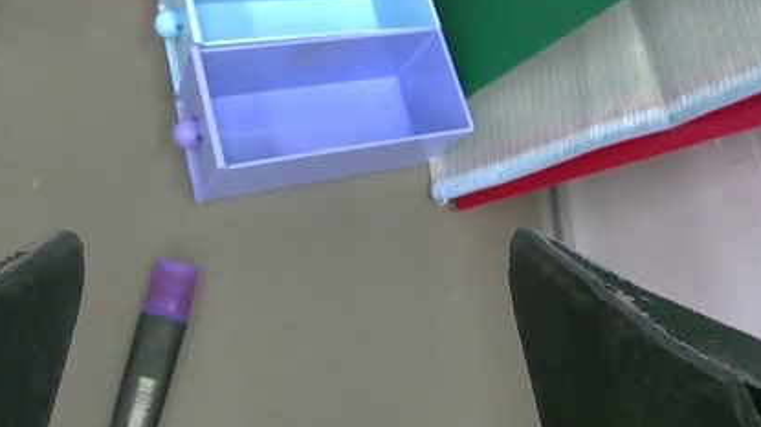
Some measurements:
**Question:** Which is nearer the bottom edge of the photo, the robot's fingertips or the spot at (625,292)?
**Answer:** The spot at (625,292).

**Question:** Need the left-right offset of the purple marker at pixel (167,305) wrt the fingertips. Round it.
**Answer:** Left: 8 cm.

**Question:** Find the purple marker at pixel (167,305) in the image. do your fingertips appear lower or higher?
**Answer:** Higher.

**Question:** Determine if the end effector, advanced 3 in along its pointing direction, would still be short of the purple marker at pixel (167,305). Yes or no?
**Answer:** Yes.

